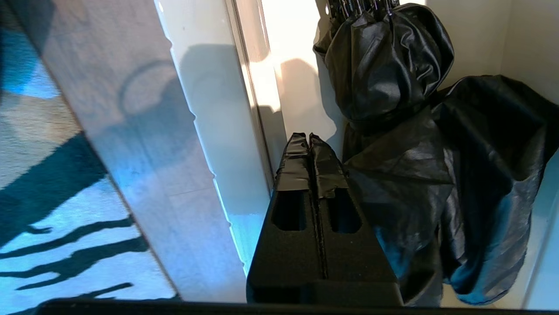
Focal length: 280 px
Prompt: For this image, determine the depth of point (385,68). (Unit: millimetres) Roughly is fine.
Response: It's 182 mm away.

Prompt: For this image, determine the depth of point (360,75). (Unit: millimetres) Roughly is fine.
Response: It's 183 mm away.

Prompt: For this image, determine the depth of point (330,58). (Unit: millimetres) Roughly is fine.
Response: It's 195 mm away.

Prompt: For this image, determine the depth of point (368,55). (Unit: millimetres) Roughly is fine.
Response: It's 181 mm away.

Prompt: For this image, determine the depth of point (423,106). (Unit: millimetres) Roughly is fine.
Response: It's 194 mm away.

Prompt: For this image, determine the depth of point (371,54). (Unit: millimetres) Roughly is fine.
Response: It's 181 mm away.

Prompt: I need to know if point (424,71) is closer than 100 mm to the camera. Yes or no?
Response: No

